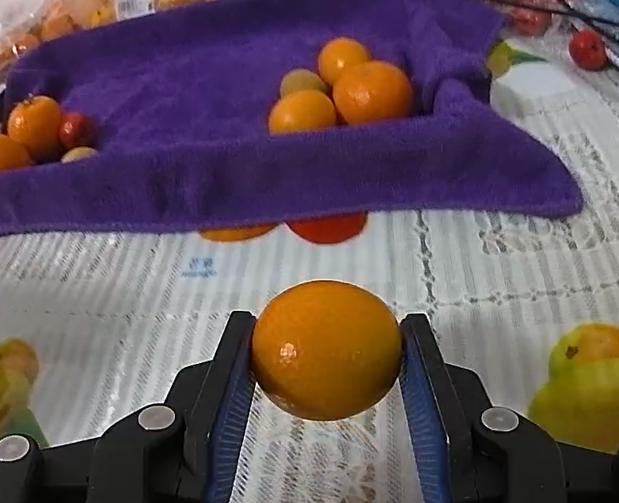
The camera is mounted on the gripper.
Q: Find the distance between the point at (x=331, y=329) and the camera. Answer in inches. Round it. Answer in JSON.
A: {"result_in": 4}
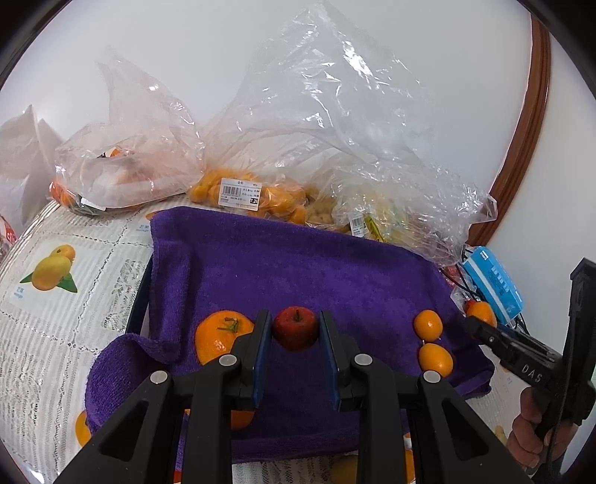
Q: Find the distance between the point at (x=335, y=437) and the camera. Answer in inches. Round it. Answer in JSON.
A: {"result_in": 4}
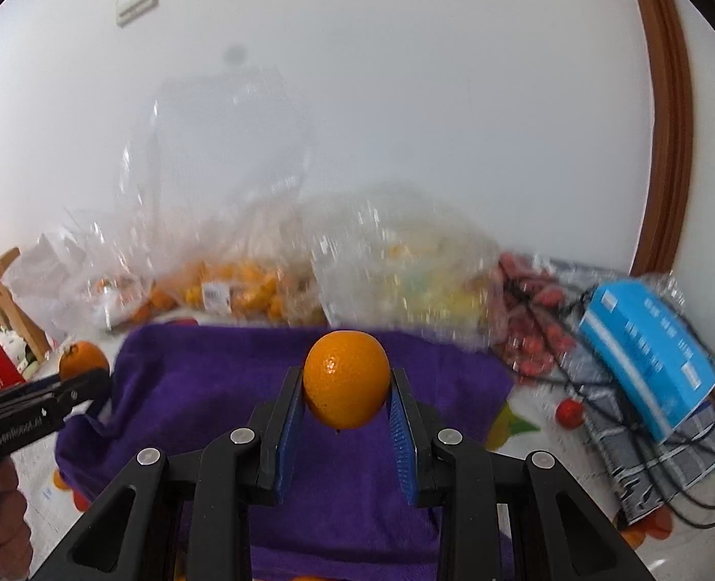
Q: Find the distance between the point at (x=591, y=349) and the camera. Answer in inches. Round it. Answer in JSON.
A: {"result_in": 9}
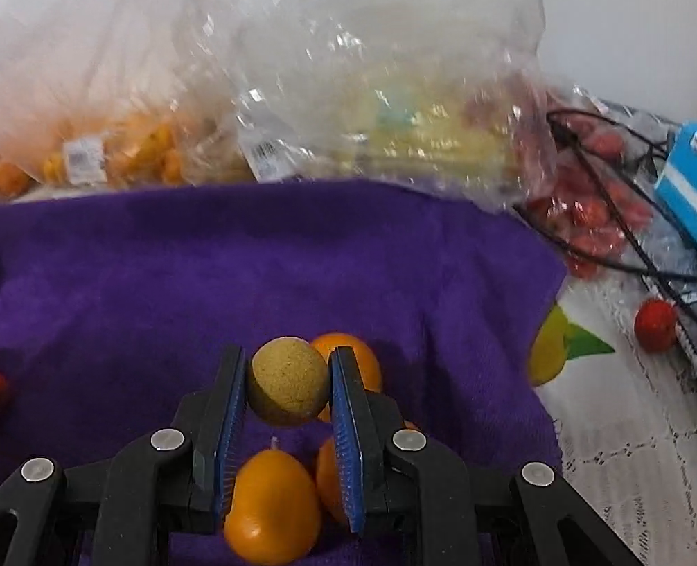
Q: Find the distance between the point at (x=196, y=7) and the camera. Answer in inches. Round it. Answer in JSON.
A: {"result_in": 7}
